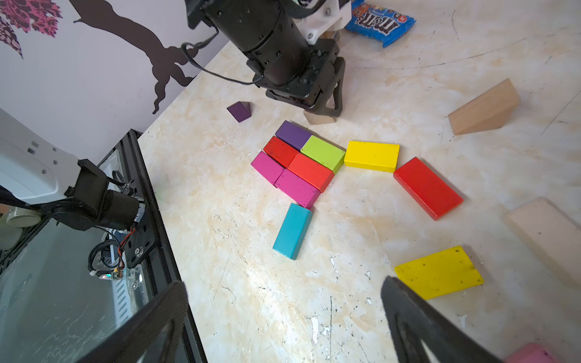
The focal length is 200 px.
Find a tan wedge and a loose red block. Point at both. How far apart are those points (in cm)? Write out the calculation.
Tan wedge: at (484, 108), depth ≈ 21.5 cm
Loose red block: at (428, 188), depth ≈ 21.6 cm
Difference in the image plane ≈ 9.8 cm
Depth difference = 21.6 - 21.5 = 0.1 cm
Total distance = √(difference in the image plane² + depth difference²) = √(9.8² + 0.1²) = 9.8 cm
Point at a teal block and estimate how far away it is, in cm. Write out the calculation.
Pixel: (292, 231)
Edges: (281, 226), (304, 236)
Apparent span = √((304 - 281)² + (236 - 226)²) = 25 px
Actual span ≈ 3.2 cm
Depth = focal length · actual span / apparent span = 200 · 3.2 / 25 = 25.6 cm
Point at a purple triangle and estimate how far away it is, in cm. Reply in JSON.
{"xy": [239, 110], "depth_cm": 39.1}
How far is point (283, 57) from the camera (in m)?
0.208
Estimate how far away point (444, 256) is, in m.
0.188
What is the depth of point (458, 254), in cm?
18.5
